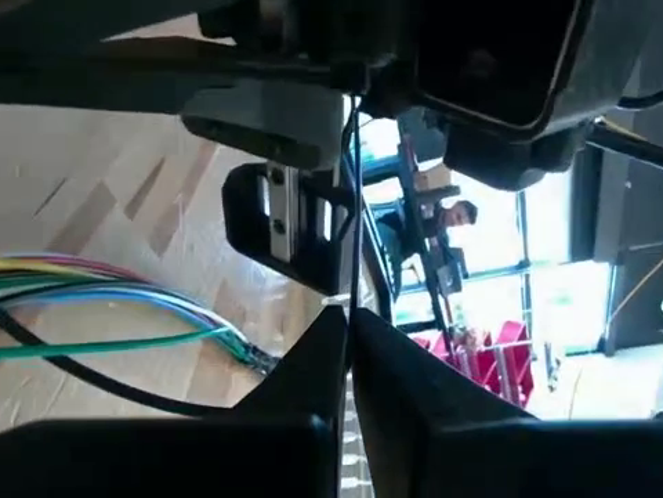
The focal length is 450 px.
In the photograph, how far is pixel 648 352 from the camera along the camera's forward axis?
3.503 meters

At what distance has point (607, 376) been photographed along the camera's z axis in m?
3.459

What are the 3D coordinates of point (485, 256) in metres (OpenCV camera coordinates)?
(1.202, 0.060, 3.572)

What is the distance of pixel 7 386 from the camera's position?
116mm

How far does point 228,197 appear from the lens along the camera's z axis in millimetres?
174

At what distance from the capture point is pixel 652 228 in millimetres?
3146

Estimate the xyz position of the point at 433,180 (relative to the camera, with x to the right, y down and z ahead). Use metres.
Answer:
(0.496, -0.336, 2.232)

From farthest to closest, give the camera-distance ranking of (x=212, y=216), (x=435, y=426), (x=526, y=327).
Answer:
(x=526, y=327), (x=212, y=216), (x=435, y=426)

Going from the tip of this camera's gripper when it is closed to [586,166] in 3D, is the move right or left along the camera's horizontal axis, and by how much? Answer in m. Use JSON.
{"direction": "right", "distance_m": 1.733}

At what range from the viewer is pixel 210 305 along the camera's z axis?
8.99 inches

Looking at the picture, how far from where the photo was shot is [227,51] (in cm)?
10.5

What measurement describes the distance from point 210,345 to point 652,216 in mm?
3655

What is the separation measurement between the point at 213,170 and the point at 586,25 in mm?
207

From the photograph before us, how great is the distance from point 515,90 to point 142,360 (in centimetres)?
15.6

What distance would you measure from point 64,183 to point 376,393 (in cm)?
13.3

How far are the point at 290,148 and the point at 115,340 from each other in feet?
0.313

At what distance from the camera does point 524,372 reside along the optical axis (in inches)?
130.68

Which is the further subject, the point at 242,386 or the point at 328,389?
the point at 242,386

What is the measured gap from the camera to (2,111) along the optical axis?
133 millimetres

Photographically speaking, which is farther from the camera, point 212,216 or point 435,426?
point 212,216

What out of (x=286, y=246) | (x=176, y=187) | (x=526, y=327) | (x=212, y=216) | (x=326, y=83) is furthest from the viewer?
(x=526, y=327)

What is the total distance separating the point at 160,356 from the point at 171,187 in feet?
0.274

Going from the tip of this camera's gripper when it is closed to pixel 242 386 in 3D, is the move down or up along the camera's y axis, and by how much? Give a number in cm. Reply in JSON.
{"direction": "down", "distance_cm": 5.6}

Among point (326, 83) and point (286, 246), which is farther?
point (286, 246)

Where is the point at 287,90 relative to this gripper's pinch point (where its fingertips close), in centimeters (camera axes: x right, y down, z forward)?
(-1.6, -5.9, 0.4)

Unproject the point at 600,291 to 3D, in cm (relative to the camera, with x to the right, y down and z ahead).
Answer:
(200.3, 31.6, 343.0)

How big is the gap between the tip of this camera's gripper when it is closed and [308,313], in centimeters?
27.3
